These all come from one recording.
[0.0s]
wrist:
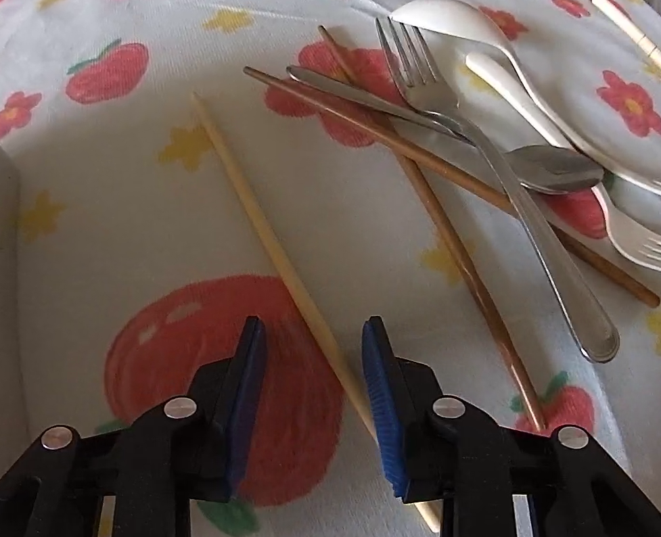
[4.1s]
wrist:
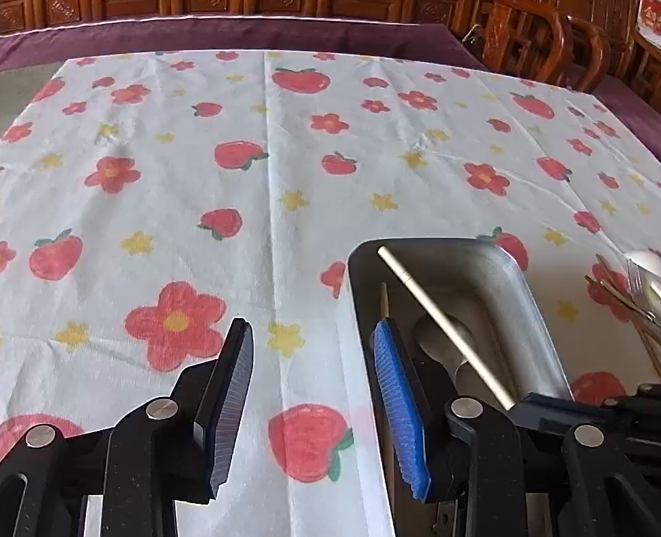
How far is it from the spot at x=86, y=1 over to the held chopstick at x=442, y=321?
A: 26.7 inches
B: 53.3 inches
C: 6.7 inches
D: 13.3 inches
B

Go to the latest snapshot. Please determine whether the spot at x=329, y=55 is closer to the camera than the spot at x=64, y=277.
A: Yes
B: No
B

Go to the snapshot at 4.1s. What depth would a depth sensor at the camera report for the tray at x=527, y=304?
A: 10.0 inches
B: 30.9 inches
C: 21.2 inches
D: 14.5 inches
A

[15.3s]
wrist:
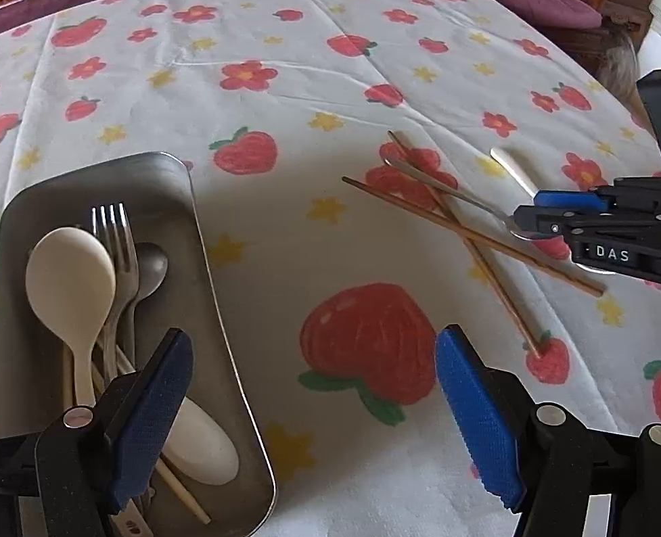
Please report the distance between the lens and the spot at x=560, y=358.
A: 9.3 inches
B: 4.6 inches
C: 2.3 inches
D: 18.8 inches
A

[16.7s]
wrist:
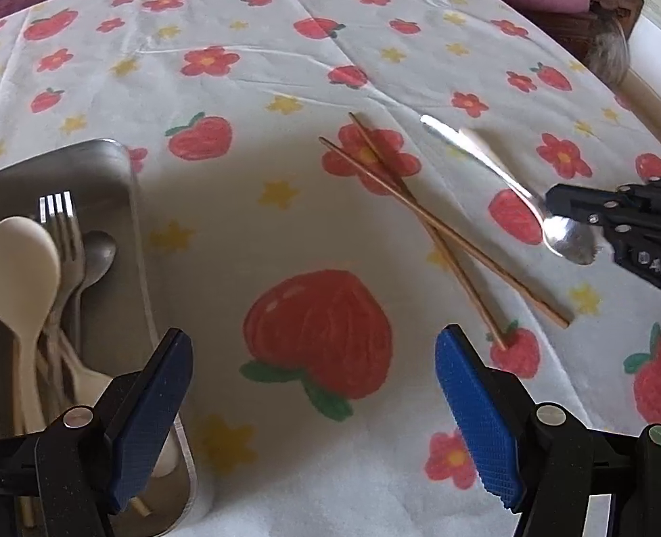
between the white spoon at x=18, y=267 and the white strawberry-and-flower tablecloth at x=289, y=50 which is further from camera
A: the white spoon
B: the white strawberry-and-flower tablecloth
B

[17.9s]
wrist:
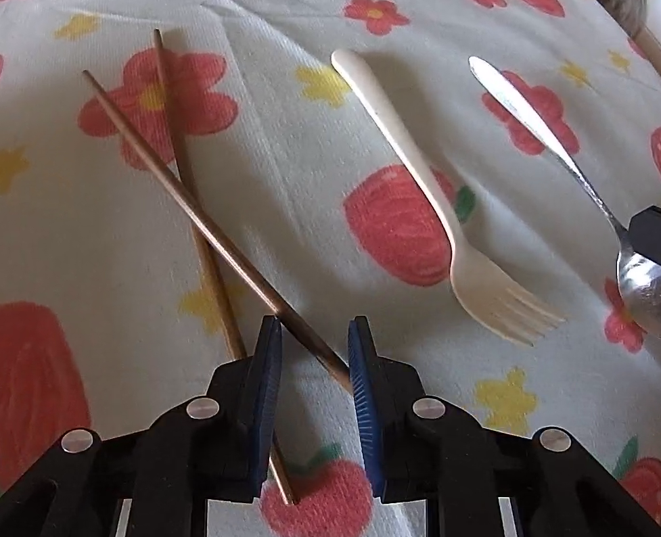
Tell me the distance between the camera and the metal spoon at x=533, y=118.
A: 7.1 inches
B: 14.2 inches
A

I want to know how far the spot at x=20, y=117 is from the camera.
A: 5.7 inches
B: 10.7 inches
A

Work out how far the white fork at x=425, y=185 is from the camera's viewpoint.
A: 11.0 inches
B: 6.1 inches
B

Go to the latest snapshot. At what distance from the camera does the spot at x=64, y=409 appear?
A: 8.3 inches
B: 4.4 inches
B

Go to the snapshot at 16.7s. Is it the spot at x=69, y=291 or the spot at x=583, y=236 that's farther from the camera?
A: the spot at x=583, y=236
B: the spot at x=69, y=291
A

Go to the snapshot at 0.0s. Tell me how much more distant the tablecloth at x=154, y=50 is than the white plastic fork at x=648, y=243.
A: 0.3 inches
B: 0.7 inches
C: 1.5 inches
C

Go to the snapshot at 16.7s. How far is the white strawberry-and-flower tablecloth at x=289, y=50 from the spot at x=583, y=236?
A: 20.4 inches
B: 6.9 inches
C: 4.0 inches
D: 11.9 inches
D

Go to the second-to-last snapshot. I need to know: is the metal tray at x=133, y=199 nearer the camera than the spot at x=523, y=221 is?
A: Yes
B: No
A

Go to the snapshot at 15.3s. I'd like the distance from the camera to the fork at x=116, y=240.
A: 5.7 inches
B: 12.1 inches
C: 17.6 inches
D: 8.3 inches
D

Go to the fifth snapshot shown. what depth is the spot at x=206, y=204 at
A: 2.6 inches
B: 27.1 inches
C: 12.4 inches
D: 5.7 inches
D

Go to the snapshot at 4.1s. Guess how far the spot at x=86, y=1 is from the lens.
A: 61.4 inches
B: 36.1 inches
B

